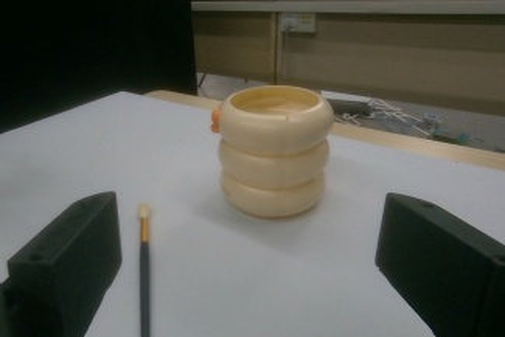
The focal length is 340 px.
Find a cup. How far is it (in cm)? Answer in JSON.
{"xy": [275, 151], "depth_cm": 27.0}
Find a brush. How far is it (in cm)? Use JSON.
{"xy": [145, 280], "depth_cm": 25.8}
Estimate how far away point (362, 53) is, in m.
1.46
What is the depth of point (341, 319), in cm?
22.3
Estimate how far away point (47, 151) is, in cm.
47.3
